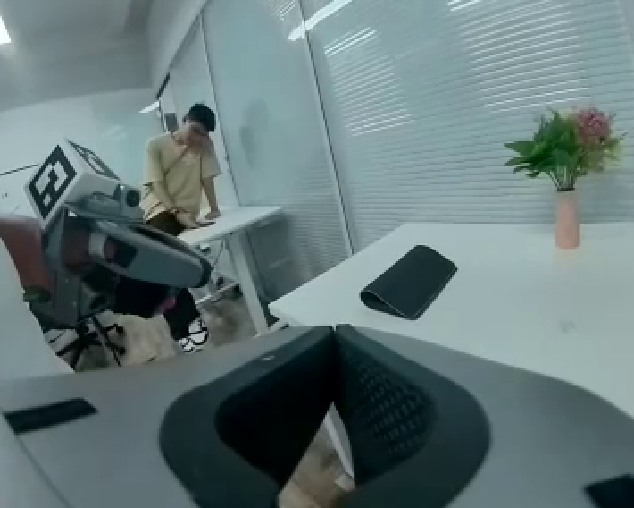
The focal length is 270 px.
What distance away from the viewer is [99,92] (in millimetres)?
2820

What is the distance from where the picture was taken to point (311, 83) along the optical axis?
3.536 ft

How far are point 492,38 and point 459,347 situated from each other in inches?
31.82

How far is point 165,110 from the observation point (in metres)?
3.307

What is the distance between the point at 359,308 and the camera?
0.561 meters

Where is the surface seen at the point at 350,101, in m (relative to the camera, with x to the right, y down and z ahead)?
(0.134, -0.619, 0.975)

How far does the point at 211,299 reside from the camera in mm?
2532

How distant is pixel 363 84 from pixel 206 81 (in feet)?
5.484

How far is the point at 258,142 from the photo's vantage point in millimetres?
1600

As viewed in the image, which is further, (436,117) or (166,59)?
(166,59)

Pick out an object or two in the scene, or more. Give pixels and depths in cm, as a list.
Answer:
- person (184, 177): 169.2 cm
- small potted plant (568, 170): 42.7 cm

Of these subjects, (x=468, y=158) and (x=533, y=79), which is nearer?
(x=533, y=79)

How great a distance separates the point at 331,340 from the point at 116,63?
485.2 centimetres

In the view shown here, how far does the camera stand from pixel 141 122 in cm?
329.2

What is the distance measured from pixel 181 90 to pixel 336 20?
233.0 centimetres

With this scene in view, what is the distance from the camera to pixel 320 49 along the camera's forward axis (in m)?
0.964

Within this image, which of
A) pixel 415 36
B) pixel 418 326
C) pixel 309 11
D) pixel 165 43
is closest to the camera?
pixel 418 326

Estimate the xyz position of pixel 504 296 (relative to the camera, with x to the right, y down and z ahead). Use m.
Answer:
(0.344, 0.093, 0.446)
